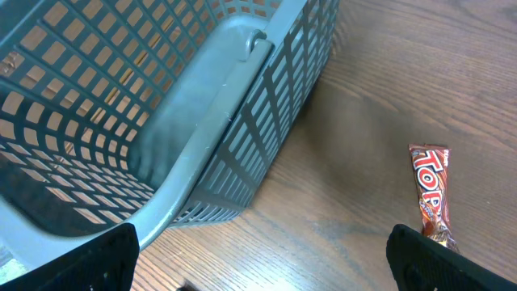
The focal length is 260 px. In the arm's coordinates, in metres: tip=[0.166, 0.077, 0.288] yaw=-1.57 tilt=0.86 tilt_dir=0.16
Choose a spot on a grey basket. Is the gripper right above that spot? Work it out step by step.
Grey basket: at (155, 87)
Spot straight below the gripper: (297, 250)
Offset right in the picture ~ -0.224 m
Offset up in the picture ~ 0.254 m
Picture right, in the arm's axes = (cos(yaw), sin(yaw)) = (cos(-1.57), sin(-1.57)) = (0.001, -1.000)
Picture up, in the arm's axes = (-sin(yaw), cos(yaw)) = (1.000, 0.001)
Move = offset right * picture right + offset up * picture up = -0.224 * (0.001, -1.000) + 0.254 * (1.000, 0.001) = (0.254, 0.224) m
New position = tip + move = (0.166, 0.077) + (0.254, 0.224) = (0.420, 0.301) m
Distance to move = sqrt(0.254**2 + 0.224**2) = 0.339 m
Lined up (within 0.02 m)? 0.339 >= 0.02, so no
